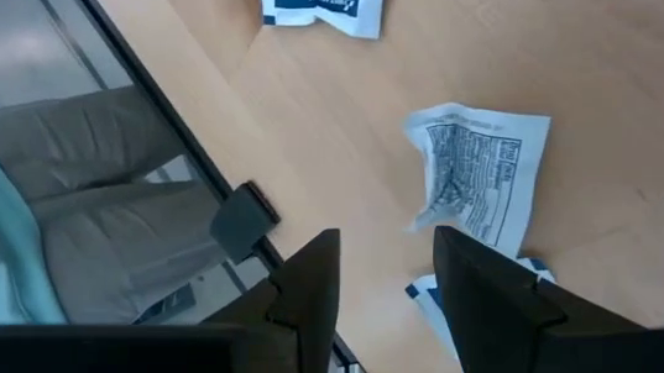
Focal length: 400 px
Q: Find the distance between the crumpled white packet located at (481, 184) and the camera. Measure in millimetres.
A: 112
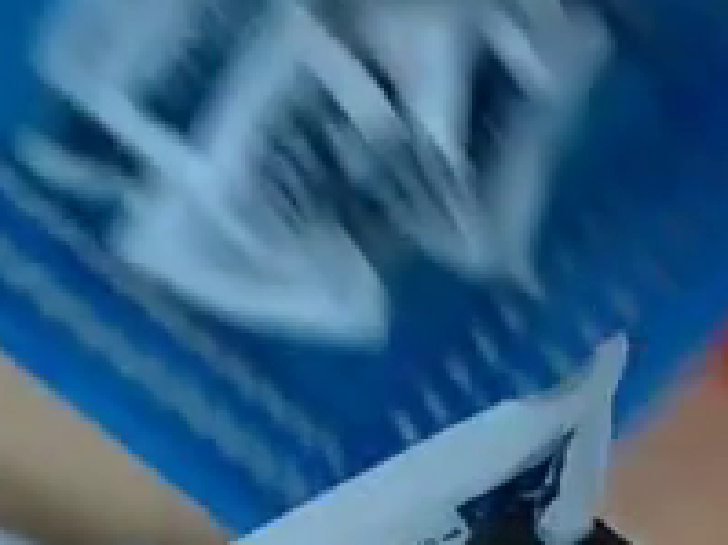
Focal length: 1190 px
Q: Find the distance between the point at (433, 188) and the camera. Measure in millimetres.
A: 193
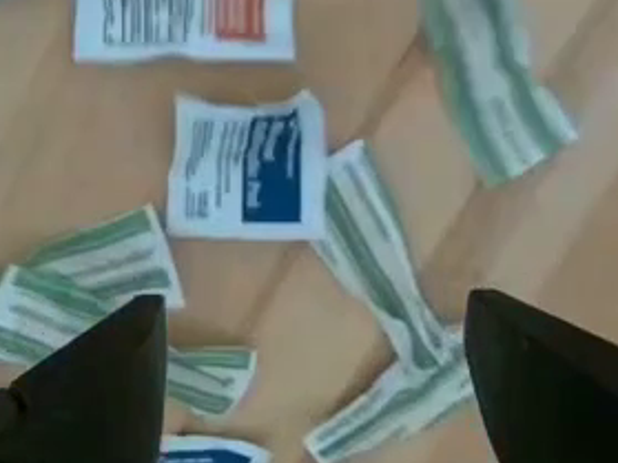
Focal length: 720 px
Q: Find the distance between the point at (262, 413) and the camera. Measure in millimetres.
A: 249
